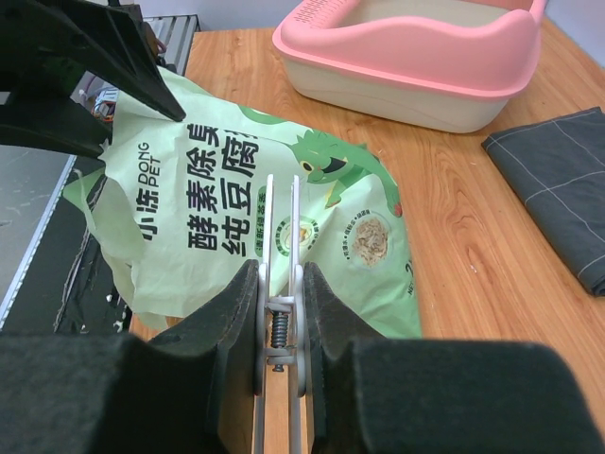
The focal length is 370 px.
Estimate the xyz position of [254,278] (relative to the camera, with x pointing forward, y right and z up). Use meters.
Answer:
(0.125, -0.015, -0.018)

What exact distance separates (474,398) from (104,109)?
0.659m

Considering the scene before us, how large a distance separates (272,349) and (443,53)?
0.426 meters

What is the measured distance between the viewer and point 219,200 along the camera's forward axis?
255mm

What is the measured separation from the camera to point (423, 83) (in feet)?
1.478

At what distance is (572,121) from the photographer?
0.486 metres

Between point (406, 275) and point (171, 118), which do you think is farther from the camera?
point (406, 275)

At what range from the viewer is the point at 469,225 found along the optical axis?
41.9 cm

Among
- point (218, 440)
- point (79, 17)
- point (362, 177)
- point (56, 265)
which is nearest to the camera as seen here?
point (218, 440)

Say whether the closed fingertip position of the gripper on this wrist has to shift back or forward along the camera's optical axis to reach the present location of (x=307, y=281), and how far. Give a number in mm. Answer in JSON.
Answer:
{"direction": "back", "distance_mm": 28}

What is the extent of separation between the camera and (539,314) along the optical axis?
0.352 m

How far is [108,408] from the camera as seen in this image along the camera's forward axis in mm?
31

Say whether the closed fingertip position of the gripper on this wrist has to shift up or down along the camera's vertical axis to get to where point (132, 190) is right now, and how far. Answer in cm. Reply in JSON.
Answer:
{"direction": "up", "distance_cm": 4.0}

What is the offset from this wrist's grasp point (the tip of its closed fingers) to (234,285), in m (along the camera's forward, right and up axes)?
(-0.032, -0.014, 0.000)

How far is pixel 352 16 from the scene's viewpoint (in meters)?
0.620

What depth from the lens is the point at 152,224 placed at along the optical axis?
0.228 metres

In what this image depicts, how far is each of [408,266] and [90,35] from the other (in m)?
0.296

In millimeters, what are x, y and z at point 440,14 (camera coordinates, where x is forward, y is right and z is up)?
(623, 241, 359)

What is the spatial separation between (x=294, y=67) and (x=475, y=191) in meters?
0.301

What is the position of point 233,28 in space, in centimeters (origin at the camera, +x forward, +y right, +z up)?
(79.2, -14.3, 42.4)

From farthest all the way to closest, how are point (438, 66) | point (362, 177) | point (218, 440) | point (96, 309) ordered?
point (438, 66) > point (96, 309) > point (362, 177) > point (218, 440)

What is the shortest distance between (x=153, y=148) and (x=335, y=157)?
152 mm

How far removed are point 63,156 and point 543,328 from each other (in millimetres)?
610

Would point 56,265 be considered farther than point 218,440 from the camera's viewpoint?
Yes

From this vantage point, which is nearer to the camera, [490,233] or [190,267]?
[190,267]

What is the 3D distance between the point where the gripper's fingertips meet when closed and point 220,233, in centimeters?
11.4

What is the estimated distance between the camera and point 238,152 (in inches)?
10.70
